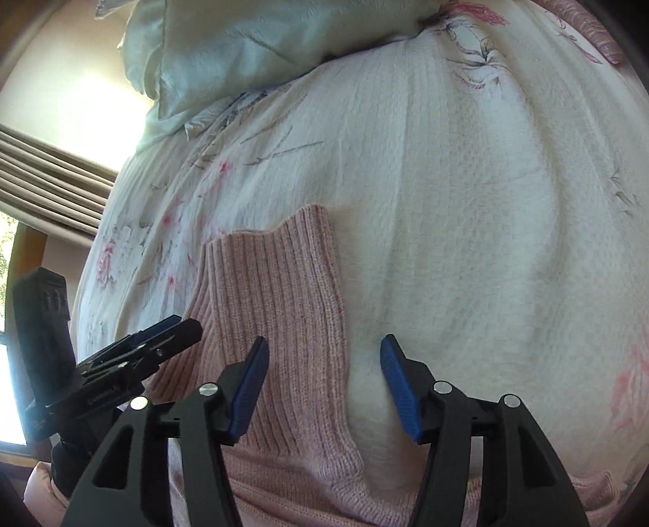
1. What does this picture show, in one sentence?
It shows black grippers with blue tips over a bed where a pink knitted garment lies on a pale floral cover.
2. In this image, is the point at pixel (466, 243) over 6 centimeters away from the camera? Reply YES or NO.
YES.
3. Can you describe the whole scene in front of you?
I'm looking at a bed covered with a pale, floral-patterned bedspread, with a light green pillow at the top. A pink ribbed knit garment lies on the bed near black gripper jaws with blue tips. On the left, there is a window and a folded grey-beige window covering.
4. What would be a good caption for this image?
Pink knit garment on a floral bedspread
